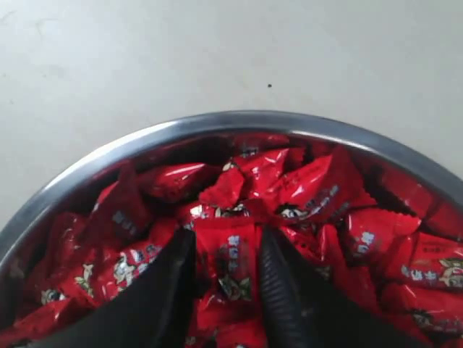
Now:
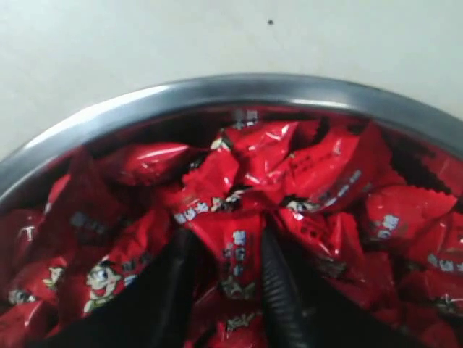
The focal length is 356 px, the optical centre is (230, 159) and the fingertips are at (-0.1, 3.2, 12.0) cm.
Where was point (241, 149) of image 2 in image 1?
[246, 170]
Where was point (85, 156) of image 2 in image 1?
[130, 168]
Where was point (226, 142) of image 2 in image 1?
[234, 165]
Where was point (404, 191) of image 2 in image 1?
[376, 212]
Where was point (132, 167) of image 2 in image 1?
[162, 181]
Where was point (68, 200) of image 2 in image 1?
[113, 201]
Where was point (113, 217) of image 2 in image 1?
[142, 222]
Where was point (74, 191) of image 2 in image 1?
[118, 194]
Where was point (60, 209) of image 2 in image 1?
[106, 208]
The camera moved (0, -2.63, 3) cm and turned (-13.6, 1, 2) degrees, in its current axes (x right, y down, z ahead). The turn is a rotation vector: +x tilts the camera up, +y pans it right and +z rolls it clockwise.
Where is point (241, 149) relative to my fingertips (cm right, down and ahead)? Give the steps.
Same point in image 1: (246, 170)
Lens distortion: small
Corrected for the turn = (246, 170) rotated by (13.6, -1, -2) degrees = (239, 84)
Disparity in y = 84 − 149 = -65 px
Pixels from centre = 84 − 159 = -75 px
Depth = (focal length × move down − pixels from centre × move ahead) / disparity = (356 × (-2.63) − (-75) × 3) / (-65) = (-936.28 − (-225)) / (-65) = -711.28 / (-65) = 10.9 cm
Right of the camera = (x − centre x) × depth / focal length = (241 − 230) × 10.9 / 356 = 0.3 cm
Down from the camera = (y − centre y) × depth / focal length = (149 − 159) × 10.9 / 356 = -0.3 cm
From the fingertips = (right, down, depth) − fingertips = (0.3, -0.3, 10.9) − (-0.1, 3.2, 12.0) = (0.4, -3.5, -1.1) cm
Would closing now pinch that exact spot? no
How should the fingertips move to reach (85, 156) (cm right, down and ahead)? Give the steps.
Same point in image 1: (130, 168)
Lens distortion: small
Corrected for the turn = (130, 168) rotated by (13.6, -1, -2) degrees = (120, 86)
Disparity in y = 86 − 156 = -70 px
Pixels from centre = 86 − 159 = -73 px
Depth = (focal length × move down − pixels from centre × move ahead) / disparity = (356 × (-2.63) − (-73) × 3) / (-70) = (-936.28 − (-219)) / (-70) = -717.28 / (-70) = 10.2 cm
Right of the camera = (x − centre x) × depth / focal length = (85 − 230) × 10.2 / 356 = -4.2 cm
Down from the camera = (y − centre y) × depth / focal length = (156 − 159) × 10.2 / 356 = -0.1 cm
From the fingertips = (right, down, depth) − fingertips = (-4.2, -0.1, 10.2) − (-0.1, 3.2, 12.0) = (-4.1, -3.3, -1.8) cm
Would closing now pinch that exact spot? no
